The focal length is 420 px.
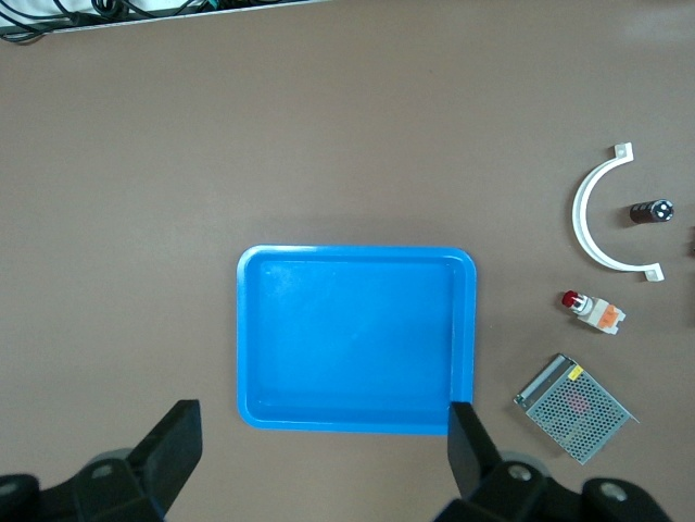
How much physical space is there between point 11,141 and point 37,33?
0.164 m

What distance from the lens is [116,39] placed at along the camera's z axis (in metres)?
0.614

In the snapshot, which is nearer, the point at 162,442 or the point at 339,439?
the point at 162,442

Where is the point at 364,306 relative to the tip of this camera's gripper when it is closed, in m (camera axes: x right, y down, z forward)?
(0.030, -0.003, 0.453)

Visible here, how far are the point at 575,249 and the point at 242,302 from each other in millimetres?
484

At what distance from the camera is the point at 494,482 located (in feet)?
0.333

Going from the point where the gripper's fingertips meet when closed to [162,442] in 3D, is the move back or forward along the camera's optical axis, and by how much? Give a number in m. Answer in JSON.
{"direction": "back", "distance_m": 0.044}

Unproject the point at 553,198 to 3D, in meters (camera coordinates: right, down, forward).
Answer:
(0.291, -0.097, 0.603)

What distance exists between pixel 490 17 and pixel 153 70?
49.3 cm

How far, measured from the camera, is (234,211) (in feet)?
2.031

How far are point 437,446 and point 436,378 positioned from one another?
10.3 cm

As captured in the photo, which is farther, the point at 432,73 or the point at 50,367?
the point at 50,367

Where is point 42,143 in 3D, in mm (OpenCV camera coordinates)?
(-461, -183, 624)

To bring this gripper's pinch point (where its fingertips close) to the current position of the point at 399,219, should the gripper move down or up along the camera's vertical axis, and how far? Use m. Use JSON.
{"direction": "up", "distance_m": 0.130}

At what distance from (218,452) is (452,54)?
0.681 meters

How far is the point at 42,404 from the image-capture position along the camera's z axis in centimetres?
64.2

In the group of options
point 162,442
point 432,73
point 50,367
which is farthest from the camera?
point 50,367

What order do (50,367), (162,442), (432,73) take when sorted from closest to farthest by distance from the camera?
(162,442), (432,73), (50,367)

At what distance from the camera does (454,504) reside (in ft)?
0.282

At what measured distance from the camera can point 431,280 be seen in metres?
0.613

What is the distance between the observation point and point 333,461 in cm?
63.1

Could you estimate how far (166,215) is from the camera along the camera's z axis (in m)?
0.623

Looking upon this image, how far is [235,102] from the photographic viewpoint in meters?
0.612

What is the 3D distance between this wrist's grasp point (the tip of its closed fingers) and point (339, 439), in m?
0.505

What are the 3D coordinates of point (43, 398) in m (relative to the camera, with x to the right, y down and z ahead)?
(-0.472, 0.204, 0.641)

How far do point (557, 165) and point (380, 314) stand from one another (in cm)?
33.2
